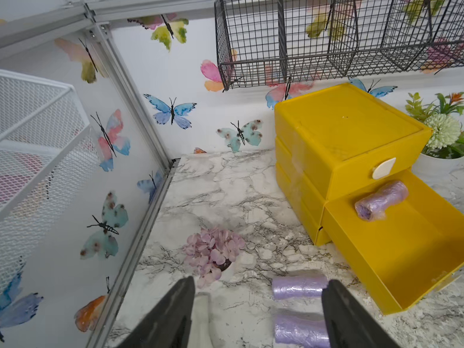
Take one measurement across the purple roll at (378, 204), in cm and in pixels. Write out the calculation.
Physical size ~ 10.3 cm
Edges: (359, 216), (406, 188)
Size in the image = sqrt((406 - 359)**2 + (216 - 188)**2) = 55 px
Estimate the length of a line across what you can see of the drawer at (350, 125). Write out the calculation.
Physical size ~ 20.6 cm
Edges: (334, 86), (375, 182)
Size in the image = sqrt((375 - 334)**2 + (182 - 86)**2) = 104 px
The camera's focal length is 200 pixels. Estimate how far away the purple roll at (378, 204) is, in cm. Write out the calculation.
Distance = focal length * physical size / size in the image = 200 * 10.3 / 55 = 37.5 cm
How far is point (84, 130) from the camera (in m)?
0.231
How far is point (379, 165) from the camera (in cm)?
30.7
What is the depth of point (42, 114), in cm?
18.0
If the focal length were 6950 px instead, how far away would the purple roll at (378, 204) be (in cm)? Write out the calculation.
Distance = focal length * physical size / size in the image = 6950 * 10.3 / 55 = 1301.5 cm
